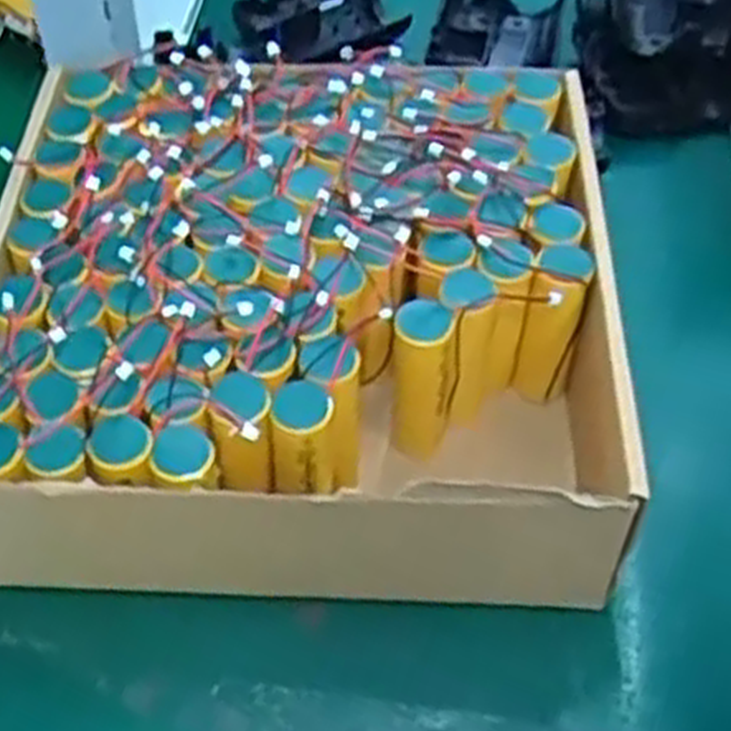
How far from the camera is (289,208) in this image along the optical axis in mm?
453

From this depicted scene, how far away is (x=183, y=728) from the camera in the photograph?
40.1cm

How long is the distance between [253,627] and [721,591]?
0.577ft

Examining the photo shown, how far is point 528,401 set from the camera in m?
0.490

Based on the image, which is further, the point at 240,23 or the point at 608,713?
the point at 240,23

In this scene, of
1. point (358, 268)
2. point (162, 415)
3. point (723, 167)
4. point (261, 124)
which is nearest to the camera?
point (162, 415)

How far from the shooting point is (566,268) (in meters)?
0.435

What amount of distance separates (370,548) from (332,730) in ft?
0.213

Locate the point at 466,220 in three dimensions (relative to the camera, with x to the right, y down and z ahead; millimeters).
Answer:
(38, -56, 447)

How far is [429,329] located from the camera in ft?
1.374

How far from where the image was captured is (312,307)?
16.61 inches

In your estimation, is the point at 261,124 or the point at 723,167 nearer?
the point at 261,124

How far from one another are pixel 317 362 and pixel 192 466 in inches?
2.33

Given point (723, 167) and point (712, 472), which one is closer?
point (712, 472)

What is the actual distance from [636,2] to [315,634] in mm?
400

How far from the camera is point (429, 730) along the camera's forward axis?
0.400 metres

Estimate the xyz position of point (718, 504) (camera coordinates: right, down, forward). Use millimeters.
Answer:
(139, 55, 469)

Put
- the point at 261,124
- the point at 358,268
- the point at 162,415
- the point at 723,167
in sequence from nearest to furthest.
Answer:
the point at 162,415 < the point at 358,268 < the point at 261,124 < the point at 723,167

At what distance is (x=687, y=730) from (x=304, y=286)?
0.204m

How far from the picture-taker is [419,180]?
467 millimetres

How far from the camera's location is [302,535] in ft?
1.270

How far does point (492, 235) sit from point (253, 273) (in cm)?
9.2

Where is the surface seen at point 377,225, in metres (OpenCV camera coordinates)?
(0.004, -0.054, 0.448)
